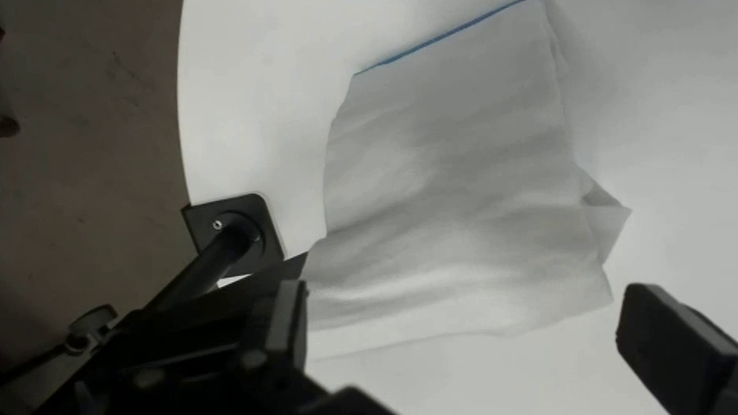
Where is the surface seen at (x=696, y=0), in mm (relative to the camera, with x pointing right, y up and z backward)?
(218, 137, -397)

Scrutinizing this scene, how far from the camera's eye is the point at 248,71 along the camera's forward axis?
0.492 meters

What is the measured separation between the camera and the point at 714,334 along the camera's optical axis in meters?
0.130

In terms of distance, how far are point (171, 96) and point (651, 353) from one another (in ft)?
4.332

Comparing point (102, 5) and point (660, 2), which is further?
point (102, 5)

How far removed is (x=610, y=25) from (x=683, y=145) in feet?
0.342

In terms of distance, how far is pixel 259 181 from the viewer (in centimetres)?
52.8

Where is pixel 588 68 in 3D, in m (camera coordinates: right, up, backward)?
(0.158, 0.100, -0.427)

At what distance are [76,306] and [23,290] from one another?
0.565ft

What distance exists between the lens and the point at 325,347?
0.892ft

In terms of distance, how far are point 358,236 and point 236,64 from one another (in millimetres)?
263

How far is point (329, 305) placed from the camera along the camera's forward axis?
273 mm

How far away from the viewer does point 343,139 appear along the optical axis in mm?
362

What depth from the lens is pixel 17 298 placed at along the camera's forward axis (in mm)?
1648

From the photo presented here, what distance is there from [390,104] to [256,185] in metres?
0.214

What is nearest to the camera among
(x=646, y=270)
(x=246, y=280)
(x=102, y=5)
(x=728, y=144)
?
(x=246, y=280)

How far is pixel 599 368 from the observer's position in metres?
0.515

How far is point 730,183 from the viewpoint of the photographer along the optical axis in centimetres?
43.3

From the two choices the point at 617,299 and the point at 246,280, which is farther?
the point at 617,299

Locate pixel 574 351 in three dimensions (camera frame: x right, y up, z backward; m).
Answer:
(0.185, -0.130, -0.515)

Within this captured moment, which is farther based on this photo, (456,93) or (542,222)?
(456,93)

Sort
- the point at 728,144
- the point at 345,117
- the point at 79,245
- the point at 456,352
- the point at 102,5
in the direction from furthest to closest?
1. the point at 79,245
2. the point at 102,5
3. the point at 456,352
4. the point at 728,144
5. the point at 345,117

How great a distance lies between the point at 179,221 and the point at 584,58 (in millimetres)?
1196
